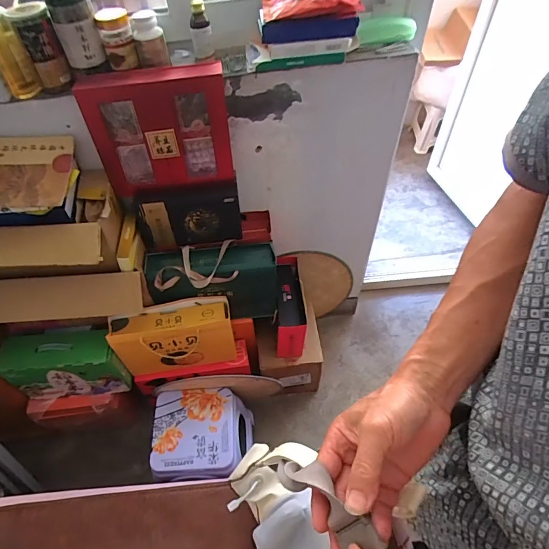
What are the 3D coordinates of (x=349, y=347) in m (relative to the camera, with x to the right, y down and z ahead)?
(0.306, 0.307, 1.610)

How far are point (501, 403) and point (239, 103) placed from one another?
2.826 ft

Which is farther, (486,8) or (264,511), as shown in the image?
(486,8)

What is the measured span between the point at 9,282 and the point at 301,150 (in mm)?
847

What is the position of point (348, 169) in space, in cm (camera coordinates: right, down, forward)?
(21.2, -30.6, 116.7)

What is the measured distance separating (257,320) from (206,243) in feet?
1.052

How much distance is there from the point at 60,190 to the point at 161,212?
25.1cm

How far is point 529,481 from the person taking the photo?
0.293 metres

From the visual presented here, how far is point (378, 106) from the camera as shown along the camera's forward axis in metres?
1.006

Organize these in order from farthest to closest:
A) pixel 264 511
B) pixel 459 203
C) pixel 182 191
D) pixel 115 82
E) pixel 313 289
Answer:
pixel 459 203 > pixel 313 289 > pixel 182 191 > pixel 115 82 > pixel 264 511

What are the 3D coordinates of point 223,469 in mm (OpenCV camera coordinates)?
(-140, 536, 1022)

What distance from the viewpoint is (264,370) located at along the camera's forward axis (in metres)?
1.302

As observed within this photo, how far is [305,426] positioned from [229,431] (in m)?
0.393

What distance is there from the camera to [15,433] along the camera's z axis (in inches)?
49.86

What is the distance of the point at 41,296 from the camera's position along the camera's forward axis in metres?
0.966

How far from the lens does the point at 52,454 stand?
127.3 cm

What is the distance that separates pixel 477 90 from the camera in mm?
1857

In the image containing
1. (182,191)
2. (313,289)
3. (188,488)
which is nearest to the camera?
(188,488)

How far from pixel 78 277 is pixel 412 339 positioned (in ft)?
4.236

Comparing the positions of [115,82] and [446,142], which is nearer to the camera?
[115,82]

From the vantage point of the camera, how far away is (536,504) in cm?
28.3

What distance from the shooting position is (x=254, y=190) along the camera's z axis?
3.746 ft

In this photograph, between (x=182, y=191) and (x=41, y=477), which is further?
(x=41, y=477)
